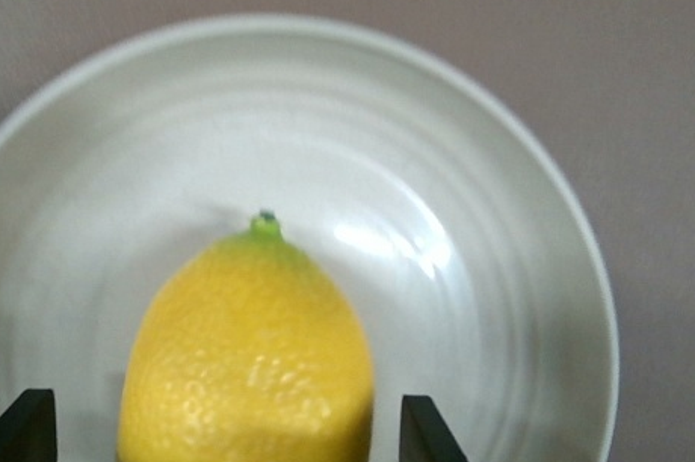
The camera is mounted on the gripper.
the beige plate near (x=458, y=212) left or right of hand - right
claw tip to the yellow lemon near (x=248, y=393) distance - 1.8 inches
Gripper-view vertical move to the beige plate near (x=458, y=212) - up
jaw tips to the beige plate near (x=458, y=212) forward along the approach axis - 0.4 inches
